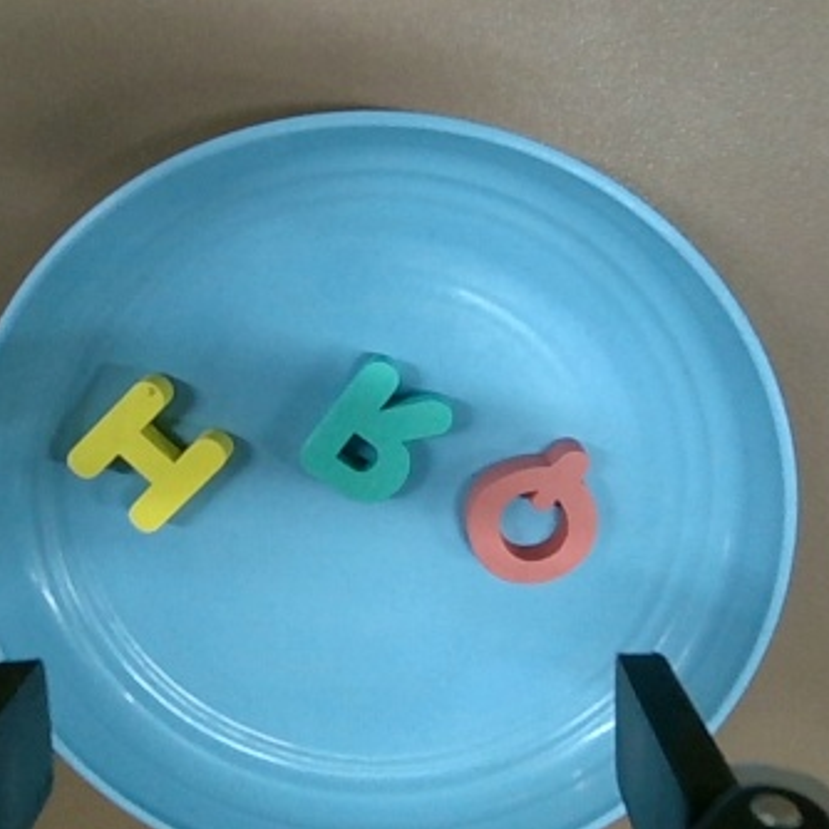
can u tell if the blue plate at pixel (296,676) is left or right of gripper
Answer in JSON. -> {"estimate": "left"}
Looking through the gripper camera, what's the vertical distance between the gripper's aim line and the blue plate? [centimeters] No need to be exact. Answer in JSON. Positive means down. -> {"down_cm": 5}
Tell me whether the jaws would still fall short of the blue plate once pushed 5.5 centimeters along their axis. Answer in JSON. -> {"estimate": true}
